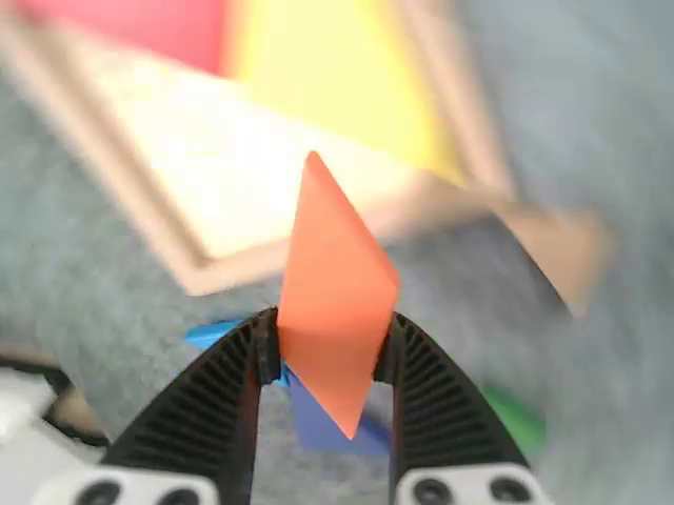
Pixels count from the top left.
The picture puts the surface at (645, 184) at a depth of 15.5 cm.
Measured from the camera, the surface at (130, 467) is 7.6 cm away.
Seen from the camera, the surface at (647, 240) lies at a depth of 16.4 cm.
